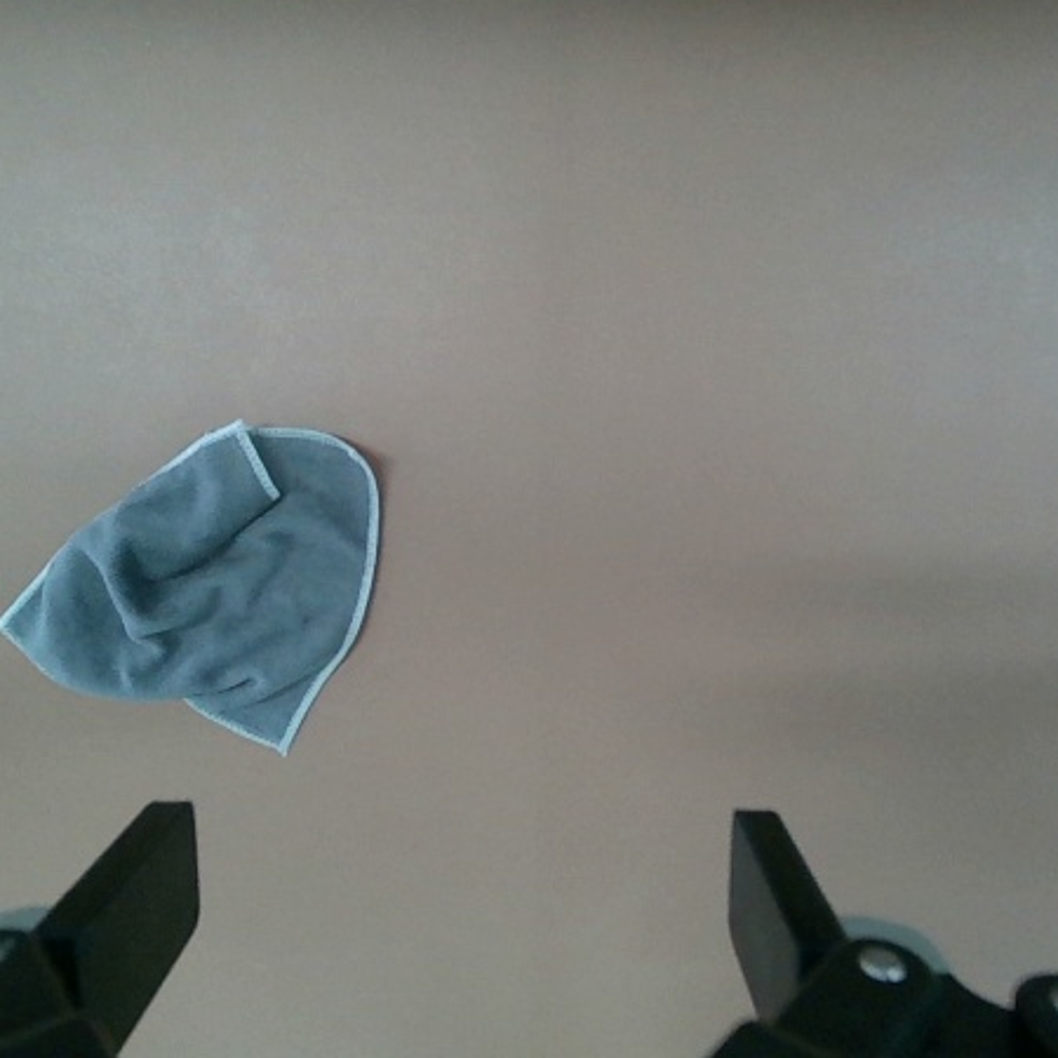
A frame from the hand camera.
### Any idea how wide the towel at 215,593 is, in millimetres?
The towel at 215,593 has a width of 185 mm.

